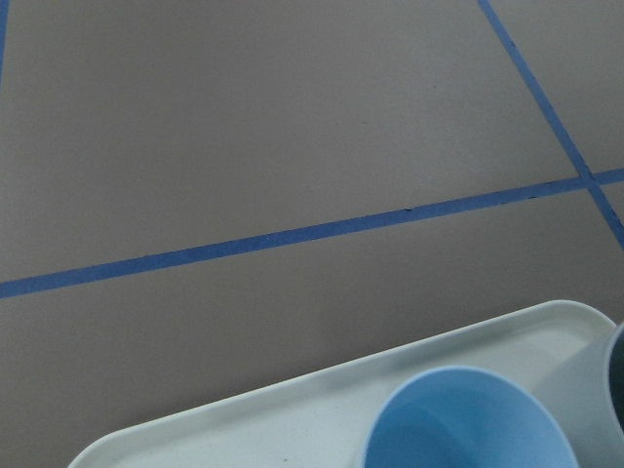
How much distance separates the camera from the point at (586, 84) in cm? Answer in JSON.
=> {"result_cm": 35.9}
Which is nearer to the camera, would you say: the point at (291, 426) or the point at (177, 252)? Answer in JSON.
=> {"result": "point at (291, 426)"}
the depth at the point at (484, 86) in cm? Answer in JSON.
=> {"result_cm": 35.2}
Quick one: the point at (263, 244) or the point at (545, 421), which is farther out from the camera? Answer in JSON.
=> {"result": "point at (263, 244)"}
